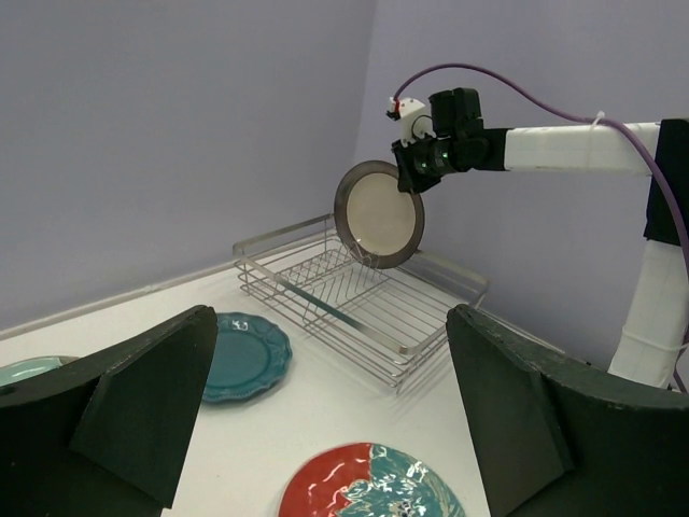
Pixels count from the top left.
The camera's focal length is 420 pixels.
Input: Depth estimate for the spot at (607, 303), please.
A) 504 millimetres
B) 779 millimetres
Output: B
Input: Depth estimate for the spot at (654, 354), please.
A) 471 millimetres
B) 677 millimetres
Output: A
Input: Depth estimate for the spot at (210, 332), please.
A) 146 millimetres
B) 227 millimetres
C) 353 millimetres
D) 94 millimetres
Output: A
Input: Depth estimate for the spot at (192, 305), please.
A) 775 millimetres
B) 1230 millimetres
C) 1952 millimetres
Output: A
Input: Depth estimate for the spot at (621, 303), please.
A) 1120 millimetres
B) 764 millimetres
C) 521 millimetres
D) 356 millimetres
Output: B
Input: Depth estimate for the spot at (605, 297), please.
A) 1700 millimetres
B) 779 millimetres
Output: B
